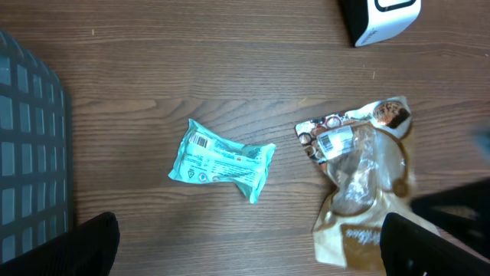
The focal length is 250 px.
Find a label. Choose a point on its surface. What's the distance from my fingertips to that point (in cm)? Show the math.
Where the fingertips would meet: pixel (243, 226), depth ≈ 9.5 cm
Label: pixel (335, 139), depth ≈ 38.9 cm
Forward = object depth - fingertip depth = 38.9 - 9.5 = 29.4 cm
Right of the fingertips ≈ 14.1 cm
Down from the fingertips ≈ -3.3 cm
Total distance = sqrt(forward^2 + right^2 + down^2) = sqrt(29.4^2 + 14.1^2 + (-3.3)^2) = 32.8 cm
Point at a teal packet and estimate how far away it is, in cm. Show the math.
Position in the image: (215, 160)
Edges: (179, 148), (267, 175)
Span in the image = sqrt((267 - 179)^2 + (175 - 148)^2) = 92 px
Actual span ≈ 12.5 cm
Distance = focal length * actual span / span in the image = 250 * 12.5 / 92 = 34.0 cm
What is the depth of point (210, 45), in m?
0.370
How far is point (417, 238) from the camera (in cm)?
7.4
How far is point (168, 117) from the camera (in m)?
0.352
